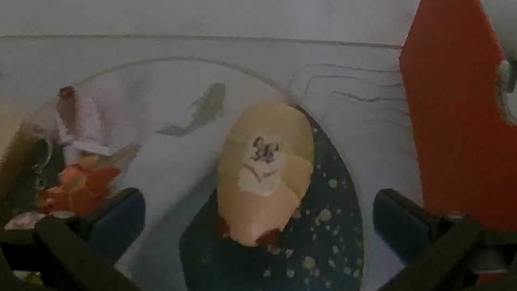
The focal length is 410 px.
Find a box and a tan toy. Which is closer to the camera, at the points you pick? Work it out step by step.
Box: at (493, 0), depth ≈ 22.6 cm
Tan toy: at (265, 163), depth ≈ 19.2 cm
Compare the depths: 19.2 < 22.6
Closer: tan toy
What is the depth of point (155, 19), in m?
0.31
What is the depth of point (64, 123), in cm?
23.4
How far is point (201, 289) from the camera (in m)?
0.20
